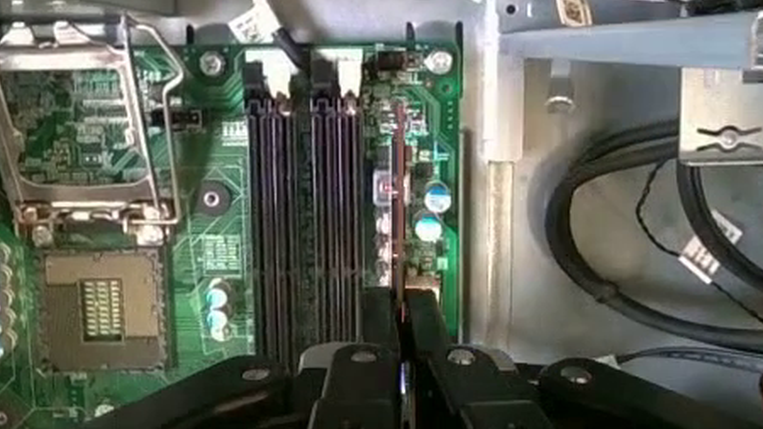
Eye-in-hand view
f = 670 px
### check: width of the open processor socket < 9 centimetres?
Yes

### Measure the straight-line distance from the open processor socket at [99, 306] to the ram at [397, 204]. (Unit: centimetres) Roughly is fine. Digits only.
10

